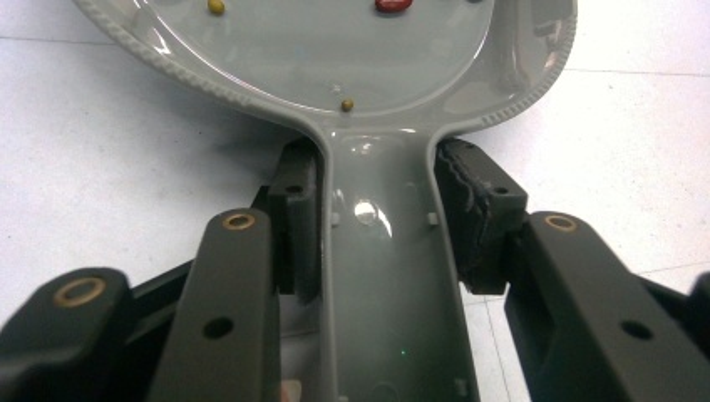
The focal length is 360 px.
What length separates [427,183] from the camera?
0.287ft

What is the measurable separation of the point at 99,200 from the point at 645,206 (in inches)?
7.67

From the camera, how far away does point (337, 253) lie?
0.263 ft

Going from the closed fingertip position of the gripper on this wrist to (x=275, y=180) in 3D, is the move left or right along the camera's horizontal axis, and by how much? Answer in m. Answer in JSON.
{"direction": "left", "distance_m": 0.022}

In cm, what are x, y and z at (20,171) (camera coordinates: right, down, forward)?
(-8.9, -0.8, 9.6)

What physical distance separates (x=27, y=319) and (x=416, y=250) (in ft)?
0.217

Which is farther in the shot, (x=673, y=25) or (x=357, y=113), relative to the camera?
(x=673, y=25)

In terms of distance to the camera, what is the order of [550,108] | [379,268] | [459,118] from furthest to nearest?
1. [550,108]
2. [459,118]
3. [379,268]

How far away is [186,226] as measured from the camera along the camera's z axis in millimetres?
102

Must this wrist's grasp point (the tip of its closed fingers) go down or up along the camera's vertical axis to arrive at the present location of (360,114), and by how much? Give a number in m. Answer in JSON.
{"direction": "up", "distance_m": 0.022}

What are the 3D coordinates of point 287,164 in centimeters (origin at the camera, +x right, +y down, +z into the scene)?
(-1.6, -0.8, 8.5)

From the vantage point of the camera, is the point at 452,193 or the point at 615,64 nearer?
the point at 452,193

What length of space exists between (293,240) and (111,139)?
0.071 meters

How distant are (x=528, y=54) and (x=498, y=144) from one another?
3.3 cm

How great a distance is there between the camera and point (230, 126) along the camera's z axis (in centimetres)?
11.7

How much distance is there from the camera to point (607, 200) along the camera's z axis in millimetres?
143

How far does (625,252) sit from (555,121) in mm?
58

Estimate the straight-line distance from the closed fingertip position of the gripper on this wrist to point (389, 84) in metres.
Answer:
0.038

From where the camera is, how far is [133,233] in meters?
0.098

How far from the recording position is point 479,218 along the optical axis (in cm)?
7.3

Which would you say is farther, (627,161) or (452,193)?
(627,161)

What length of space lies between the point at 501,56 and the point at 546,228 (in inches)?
3.23

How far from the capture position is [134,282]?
0.095 m

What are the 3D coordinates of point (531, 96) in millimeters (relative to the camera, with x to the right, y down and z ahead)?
(51, -30, 104)

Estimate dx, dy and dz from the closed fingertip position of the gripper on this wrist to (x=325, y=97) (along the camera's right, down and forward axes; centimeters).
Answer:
(-1.4, -2.8, 0.7)

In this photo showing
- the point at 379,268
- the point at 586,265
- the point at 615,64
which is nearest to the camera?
the point at 586,265

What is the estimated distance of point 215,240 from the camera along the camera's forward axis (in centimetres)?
6.4
